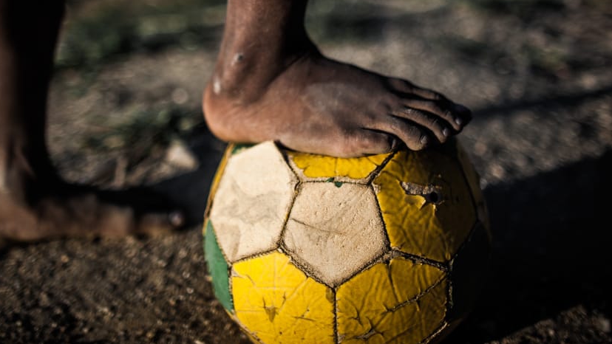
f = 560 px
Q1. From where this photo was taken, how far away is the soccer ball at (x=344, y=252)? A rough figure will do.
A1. Maybe 42 centimetres.

